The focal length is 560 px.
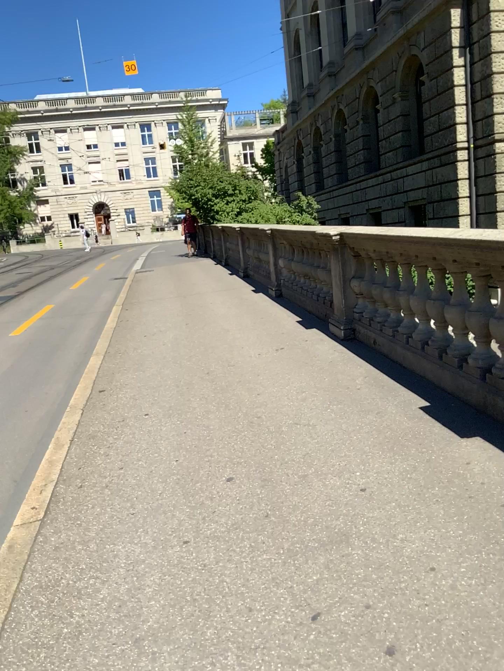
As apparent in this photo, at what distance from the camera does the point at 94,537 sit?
2588 mm

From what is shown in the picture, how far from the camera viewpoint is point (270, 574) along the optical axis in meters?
2.19

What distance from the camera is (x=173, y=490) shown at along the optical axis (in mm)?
2949

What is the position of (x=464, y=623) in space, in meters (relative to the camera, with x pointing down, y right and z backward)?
(0.94, 0.68, -1.80)

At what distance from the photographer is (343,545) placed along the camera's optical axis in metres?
2.30

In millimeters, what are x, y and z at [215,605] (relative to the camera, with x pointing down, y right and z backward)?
(998, -138, -2049)

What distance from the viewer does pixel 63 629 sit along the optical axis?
2.02 metres

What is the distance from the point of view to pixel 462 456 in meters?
2.84

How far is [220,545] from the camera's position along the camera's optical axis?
2.42 meters

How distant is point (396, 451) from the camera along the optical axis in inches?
119

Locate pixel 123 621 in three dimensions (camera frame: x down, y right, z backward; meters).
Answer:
(1.04, -0.47, -2.03)

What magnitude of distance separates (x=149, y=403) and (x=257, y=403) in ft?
2.88

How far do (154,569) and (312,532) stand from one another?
68 cm

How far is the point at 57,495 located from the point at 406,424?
2028 mm

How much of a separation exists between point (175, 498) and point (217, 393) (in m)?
1.59

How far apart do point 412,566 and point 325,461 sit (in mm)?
968

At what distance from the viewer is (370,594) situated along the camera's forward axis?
1995 mm
